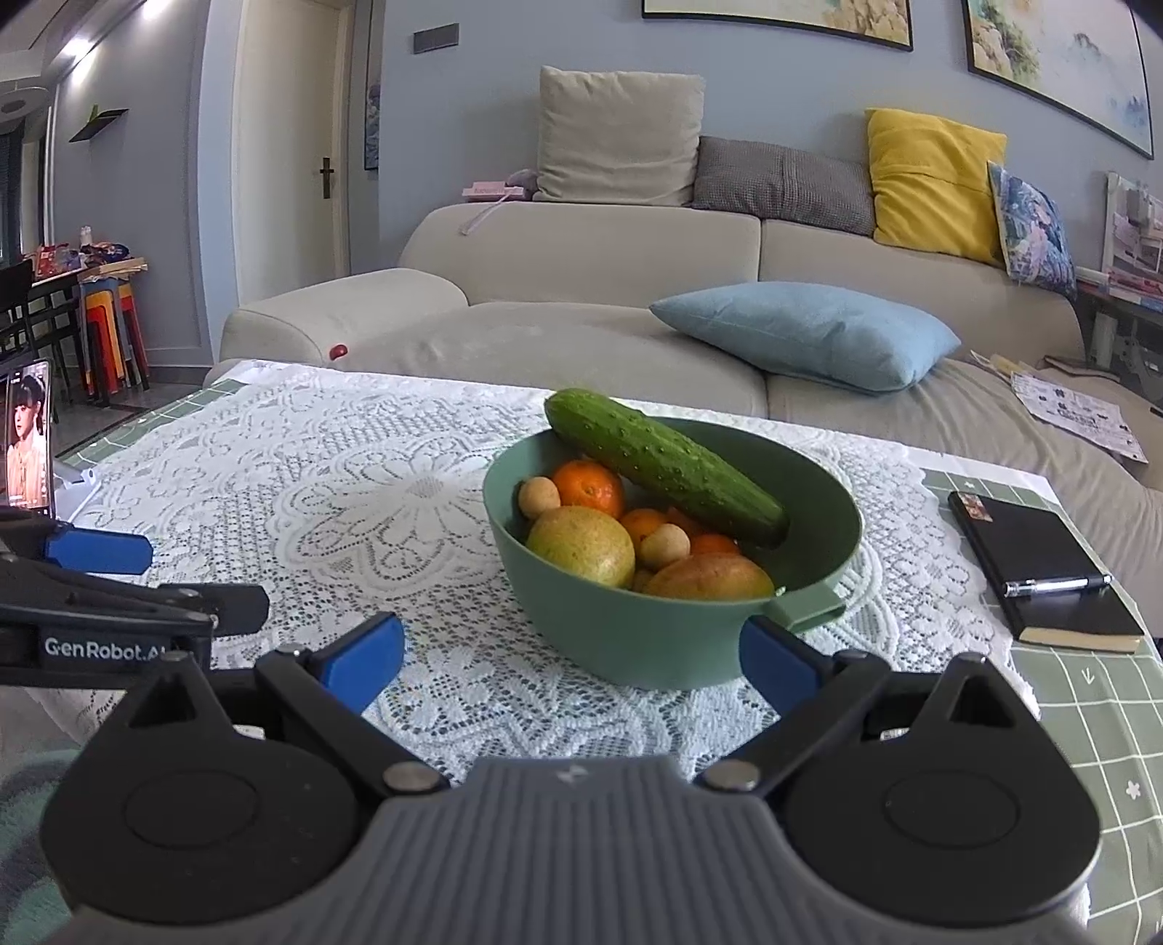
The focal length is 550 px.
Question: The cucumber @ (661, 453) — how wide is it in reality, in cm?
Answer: 3.9

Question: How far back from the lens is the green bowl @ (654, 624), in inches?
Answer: 7.9

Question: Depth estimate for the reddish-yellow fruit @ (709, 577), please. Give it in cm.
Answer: 24.6

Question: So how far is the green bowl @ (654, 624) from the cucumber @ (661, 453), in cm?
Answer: 12.5

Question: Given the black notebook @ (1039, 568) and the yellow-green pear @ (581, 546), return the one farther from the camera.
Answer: black notebook

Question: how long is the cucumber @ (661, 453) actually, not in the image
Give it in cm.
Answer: 15.9

